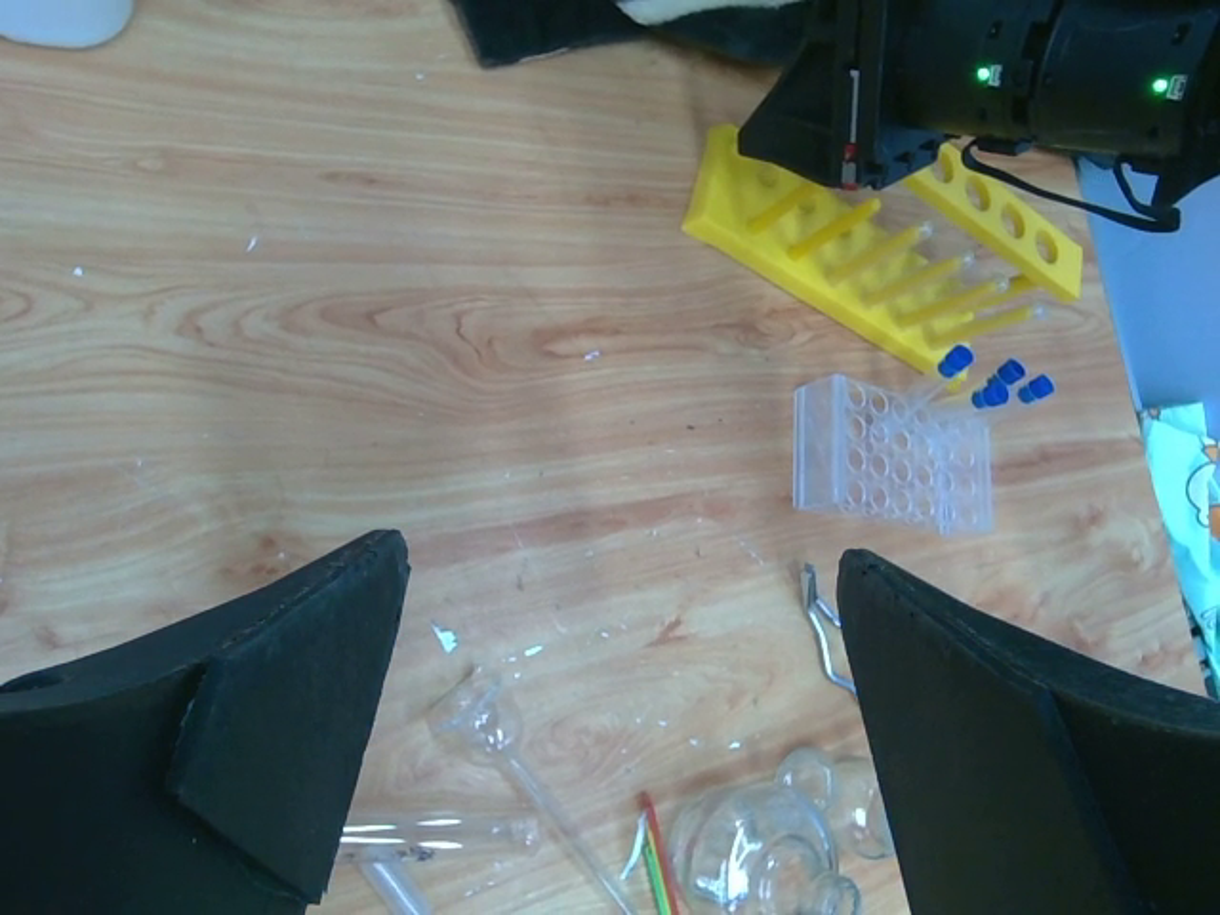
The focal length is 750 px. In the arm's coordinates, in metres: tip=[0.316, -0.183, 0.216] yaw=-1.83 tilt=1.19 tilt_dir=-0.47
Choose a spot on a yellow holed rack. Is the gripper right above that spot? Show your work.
Yellow holed rack: pixel (814, 243)
Going straight down, the gripper lands at: (404, 609)
Offset right in the picture: about 0.214 m
Offset up in the picture: about 0.228 m
Picture right, in the arm's axes = (cos(yaw), sin(yaw)) = (cos(-1.83), sin(-1.83)) = (-0.256, -0.967)
Picture up, in the arm's axes = (-sin(yaw), cos(yaw)) = (0.967, -0.256)
Move = offset right * picture right + offset up * picture up = 0.214 * (-0.256, -0.967) + 0.228 * (0.967, -0.256) = (0.166, -0.265) m
New position = tip + move = (0.316, -0.183) + (0.166, -0.265) = (0.482, -0.448) m
Length of the move = sqrt(0.166^2 + (-0.265)^2) = 0.313 m
Lined up (within 0.02 m)? 0.313 >= 0.02, so no
